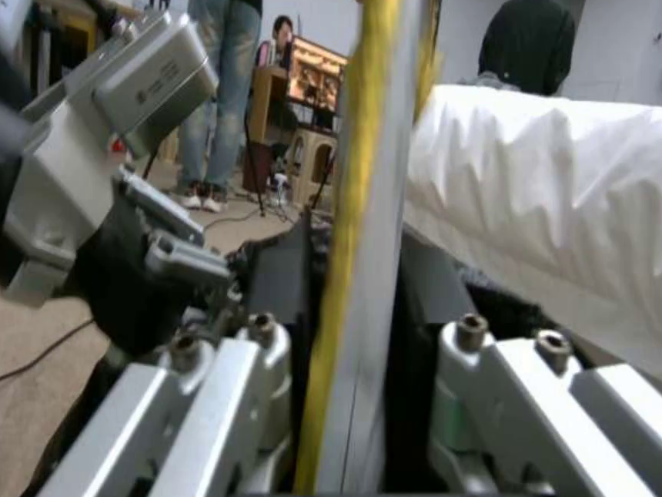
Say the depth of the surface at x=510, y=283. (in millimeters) 517 millimeters
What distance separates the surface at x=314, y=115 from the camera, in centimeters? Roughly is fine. 281 centimeters
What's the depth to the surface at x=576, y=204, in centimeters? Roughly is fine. 44 centimeters
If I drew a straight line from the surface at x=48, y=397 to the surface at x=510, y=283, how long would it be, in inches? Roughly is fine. 30 inches
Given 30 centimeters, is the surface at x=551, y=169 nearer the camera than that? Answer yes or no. No
